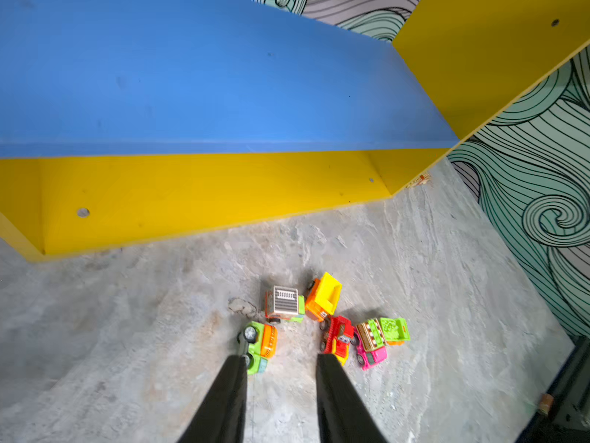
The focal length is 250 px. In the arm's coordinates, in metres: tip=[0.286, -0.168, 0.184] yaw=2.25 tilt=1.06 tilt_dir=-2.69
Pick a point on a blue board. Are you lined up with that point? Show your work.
Blue board: at (87, 77)
Going straight down, the gripper lands at: (210, 379)
Offset right in the image ≈ -0.121 m
Offset up in the image ≈ 0.151 m
Image right, in the arm's axes = (cos(yaw), sin(yaw)) = (cos(2.25), sin(2.25)) = (-0.628, 0.778)
Image up, in the arm's axes = (-sin(yaw), cos(yaw)) = (-0.778, -0.628)
Move = offset right × image right + offset up × image up = -0.121 × (-0.628, 0.778) + 0.151 × (-0.778, -0.628) = (-0.041, -0.189) m
Goal = tip + move = (0.286, -0.168) + (-0.041, -0.189) = (0.245, -0.357) m
Distance to move = √((-0.041)² + (-0.189)²) = 0.193 m
Lined up (within 0.02 m)? 0.193 ≥ 0.02, so no
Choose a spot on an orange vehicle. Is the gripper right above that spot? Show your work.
Orange vehicle: at (326, 288)
Going straight down, the gripper lands at: (210, 379)
Offset right in the image ≈ 0.120 m
Offset up in the image ≈ 0.090 m
Image right, in the arm's axes = (cos(yaw), sin(yaw)) = (cos(2.25), sin(2.25)) = (-0.628, 0.778)
Image up, in the arm's axes = (-sin(yaw), cos(yaw)) = (-0.778, -0.628)
Move = offset right × image right + offset up × image up = 0.120 × (-0.628, 0.778) + 0.090 × (-0.778, -0.628) = (-0.145, 0.037) m
Goal = tip + move = (0.286, -0.168) + (-0.145, 0.037) = (0.141, -0.131) m
Distance to move = √((-0.145)² + 0.037²) = 0.150 m
Lined up (within 0.02 m)? 0.150 ≥ 0.02, so no
